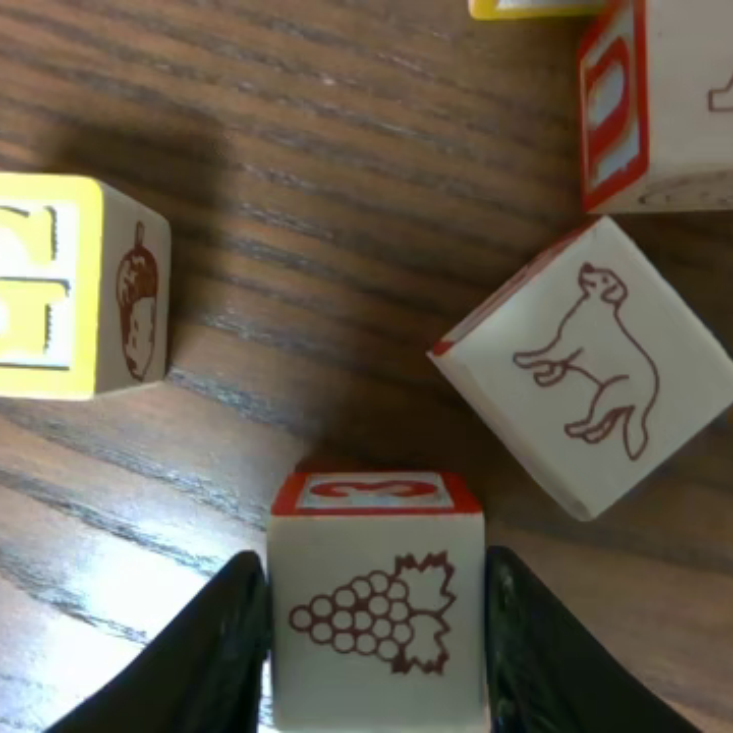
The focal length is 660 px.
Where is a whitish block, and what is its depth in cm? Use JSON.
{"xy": [587, 365], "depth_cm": 8.6}
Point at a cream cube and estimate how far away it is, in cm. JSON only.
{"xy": [27, 255], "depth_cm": 8.7}
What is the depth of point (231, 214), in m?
0.12
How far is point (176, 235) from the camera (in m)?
0.12
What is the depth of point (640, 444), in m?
0.09
